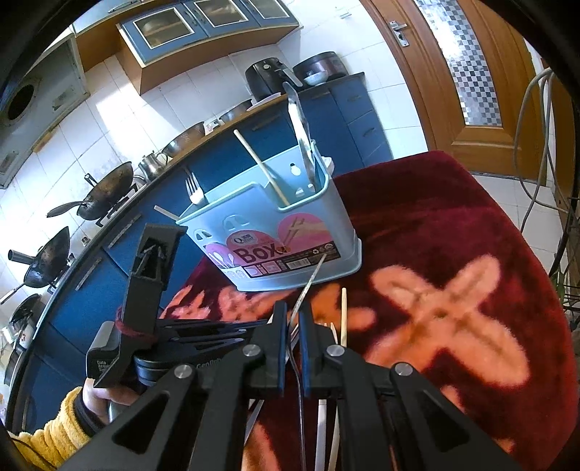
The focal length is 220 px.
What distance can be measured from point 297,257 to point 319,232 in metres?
0.043

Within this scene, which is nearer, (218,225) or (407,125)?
(218,225)

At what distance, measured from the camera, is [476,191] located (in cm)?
22.4

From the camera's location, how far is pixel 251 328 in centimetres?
20.1

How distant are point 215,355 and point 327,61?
1.498 m

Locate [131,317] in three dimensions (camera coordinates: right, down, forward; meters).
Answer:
(-0.101, 0.042, 0.109)

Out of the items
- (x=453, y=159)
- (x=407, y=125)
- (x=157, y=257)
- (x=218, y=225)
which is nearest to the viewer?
(x=157, y=257)

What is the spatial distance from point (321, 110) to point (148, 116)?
938mm

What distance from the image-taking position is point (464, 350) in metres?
0.113

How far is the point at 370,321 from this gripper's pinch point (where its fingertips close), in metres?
0.090

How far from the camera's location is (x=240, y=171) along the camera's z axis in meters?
0.772

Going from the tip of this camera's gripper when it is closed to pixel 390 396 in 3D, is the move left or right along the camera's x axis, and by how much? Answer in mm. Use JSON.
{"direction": "right", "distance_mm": 33}

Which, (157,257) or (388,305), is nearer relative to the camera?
(157,257)

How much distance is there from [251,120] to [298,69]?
748 millimetres

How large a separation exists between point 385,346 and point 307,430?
9.1 cm

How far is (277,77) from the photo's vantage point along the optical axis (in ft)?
3.062

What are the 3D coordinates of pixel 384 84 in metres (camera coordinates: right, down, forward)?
(0.601, -1.067, 1.029)

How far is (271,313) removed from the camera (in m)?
0.253

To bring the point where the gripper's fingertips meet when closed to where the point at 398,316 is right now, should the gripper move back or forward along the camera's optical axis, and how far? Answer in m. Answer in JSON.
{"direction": "forward", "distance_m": 0.042}

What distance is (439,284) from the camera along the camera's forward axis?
0.568ft

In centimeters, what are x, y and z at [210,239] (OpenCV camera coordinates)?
(-9.8, -1.5, 25.8)

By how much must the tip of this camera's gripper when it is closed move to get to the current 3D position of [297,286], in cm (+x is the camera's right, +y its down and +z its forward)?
(0.7, 0.7, 14.3)

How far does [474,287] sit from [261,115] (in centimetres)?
88.7

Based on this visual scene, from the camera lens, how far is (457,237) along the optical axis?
197 millimetres

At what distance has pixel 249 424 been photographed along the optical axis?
0.150 metres

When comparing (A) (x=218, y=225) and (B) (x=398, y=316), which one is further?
(A) (x=218, y=225)

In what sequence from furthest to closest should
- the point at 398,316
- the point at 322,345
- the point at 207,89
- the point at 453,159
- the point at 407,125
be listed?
the point at 407,125
the point at 207,89
the point at 453,159
the point at 398,316
the point at 322,345
